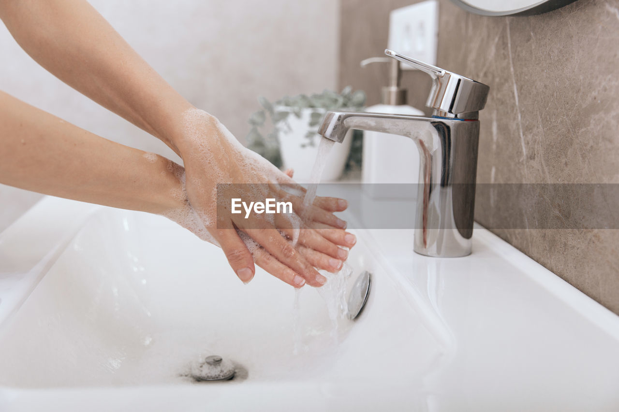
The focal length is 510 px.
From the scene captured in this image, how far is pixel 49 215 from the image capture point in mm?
689

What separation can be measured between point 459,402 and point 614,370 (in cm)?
11

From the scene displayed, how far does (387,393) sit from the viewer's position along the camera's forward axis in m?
0.32

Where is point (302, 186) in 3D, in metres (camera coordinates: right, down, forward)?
(-0.01, -0.02, 0.64)

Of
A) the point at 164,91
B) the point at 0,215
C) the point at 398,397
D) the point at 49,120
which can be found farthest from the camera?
the point at 0,215

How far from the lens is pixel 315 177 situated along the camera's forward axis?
50 cm

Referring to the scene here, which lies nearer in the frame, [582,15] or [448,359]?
[448,359]

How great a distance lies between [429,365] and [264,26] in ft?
4.67

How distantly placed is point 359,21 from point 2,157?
110 centimetres

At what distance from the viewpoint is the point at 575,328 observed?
0.39 metres

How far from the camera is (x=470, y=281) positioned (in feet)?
1.60

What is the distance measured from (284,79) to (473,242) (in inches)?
46.2

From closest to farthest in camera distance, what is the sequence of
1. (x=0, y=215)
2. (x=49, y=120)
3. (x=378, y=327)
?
(x=49, y=120) → (x=378, y=327) → (x=0, y=215)

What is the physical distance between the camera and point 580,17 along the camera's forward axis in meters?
0.44

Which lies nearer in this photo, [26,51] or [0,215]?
[26,51]

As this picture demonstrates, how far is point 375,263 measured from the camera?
1.85 ft

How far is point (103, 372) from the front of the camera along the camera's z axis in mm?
462

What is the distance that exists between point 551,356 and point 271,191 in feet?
1.16

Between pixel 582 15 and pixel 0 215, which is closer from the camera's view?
pixel 582 15

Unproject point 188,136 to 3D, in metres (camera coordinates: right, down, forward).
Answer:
(-0.13, -0.07, 0.54)

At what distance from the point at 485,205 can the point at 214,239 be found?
1.11 ft

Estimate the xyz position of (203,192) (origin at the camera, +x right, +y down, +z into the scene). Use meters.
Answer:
(-0.11, -0.01, 0.53)

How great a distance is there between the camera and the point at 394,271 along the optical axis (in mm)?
513
